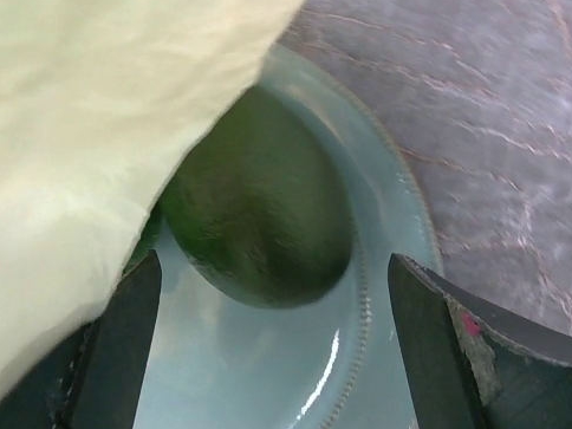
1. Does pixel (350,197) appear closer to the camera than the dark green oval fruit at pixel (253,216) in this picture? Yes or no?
No.
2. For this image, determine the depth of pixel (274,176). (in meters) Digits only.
0.142
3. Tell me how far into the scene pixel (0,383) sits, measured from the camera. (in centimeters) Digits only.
6.5
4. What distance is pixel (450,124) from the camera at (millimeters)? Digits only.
191
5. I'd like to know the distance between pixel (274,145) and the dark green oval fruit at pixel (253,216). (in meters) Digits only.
0.024
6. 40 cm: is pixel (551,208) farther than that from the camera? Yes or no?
No.
